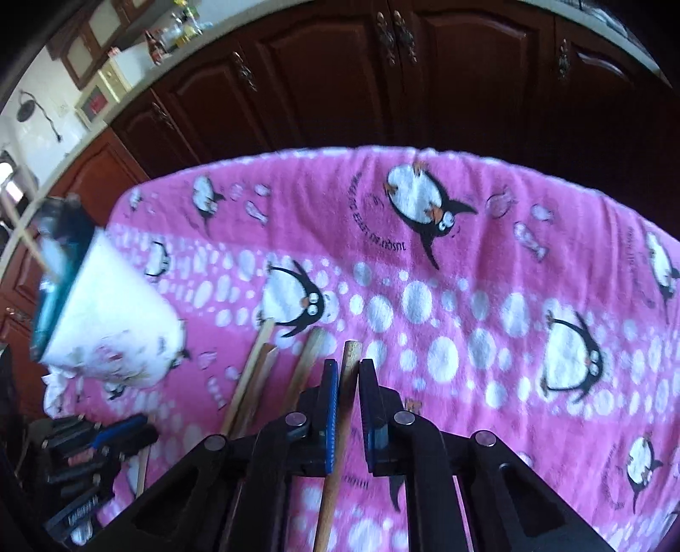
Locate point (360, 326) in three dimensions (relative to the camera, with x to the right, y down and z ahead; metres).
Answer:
(0.011, 0.015, 0.159)

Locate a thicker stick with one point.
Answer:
(340, 432)

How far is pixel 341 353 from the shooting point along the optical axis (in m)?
0.155

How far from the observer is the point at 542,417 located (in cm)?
10.5

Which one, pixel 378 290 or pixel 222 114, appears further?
pixel 222 114

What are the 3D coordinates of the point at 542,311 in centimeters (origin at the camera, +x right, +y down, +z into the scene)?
(11.4, 0.5, 11.8)

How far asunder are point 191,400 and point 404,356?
15.5cm

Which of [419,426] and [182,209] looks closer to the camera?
[419,426]

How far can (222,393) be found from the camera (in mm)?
160

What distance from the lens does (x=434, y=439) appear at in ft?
0.215

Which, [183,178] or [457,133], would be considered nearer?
[183,178]

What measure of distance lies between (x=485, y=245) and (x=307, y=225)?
11.6 centimetres

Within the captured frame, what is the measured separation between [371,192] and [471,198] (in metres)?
0.060

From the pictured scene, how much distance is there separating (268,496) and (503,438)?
0.124 meters

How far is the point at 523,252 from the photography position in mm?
121

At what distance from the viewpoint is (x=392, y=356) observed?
0.146 metres

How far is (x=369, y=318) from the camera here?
0.522 ft

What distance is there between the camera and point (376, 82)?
49.3 centimetres

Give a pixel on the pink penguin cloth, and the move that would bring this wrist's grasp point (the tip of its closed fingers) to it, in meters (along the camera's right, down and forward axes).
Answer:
(467, 254), offset (0.070, -0.064, 0.007)
